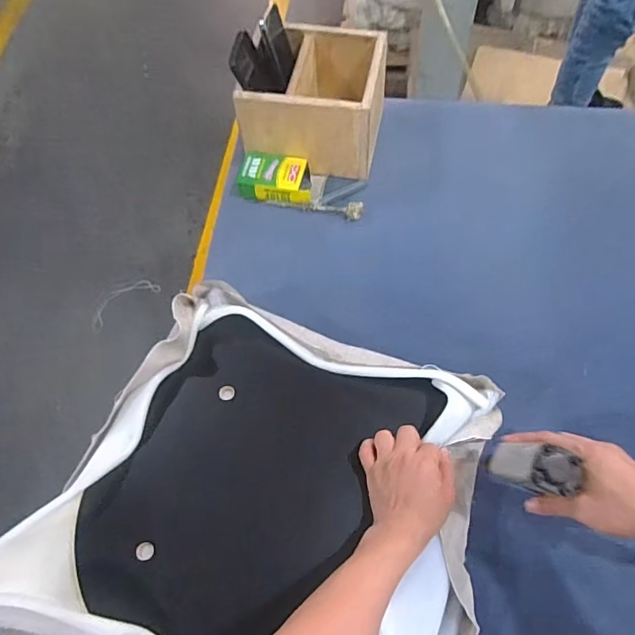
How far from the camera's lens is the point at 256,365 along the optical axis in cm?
63.5

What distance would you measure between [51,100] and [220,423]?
2.11 meters

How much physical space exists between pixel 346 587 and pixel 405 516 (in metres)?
0.11

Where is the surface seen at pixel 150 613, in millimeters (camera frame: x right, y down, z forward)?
(-188, 330, 474)

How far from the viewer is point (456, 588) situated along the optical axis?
1.571ft

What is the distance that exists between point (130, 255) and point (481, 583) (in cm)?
163.8

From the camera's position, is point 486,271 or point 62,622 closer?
point 62,622

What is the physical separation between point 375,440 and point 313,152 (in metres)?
0.55

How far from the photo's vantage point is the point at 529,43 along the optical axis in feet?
6.55

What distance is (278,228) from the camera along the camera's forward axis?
855 mm

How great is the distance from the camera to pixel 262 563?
504mm

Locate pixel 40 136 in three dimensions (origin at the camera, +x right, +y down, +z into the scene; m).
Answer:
(-1.108, -0.690, 2.098)

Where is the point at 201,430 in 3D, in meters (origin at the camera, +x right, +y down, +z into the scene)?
(-0.152, 0.151, 0.599)

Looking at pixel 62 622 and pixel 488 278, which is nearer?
pixel 62 622

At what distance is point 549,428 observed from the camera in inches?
25.70

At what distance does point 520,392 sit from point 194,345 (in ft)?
1.54

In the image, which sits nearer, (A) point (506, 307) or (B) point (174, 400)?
(B) point (174, 400)

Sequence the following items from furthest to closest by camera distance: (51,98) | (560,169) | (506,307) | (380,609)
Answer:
(51,98) → (560,169) → (506,307) → (380,609)

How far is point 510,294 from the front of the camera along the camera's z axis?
2.428 feet

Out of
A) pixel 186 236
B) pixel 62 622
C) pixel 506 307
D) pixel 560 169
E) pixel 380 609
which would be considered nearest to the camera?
pixel 380 609

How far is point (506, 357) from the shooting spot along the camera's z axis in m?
0.70

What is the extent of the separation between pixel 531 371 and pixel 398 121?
544 millimetres

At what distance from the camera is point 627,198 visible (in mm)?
871
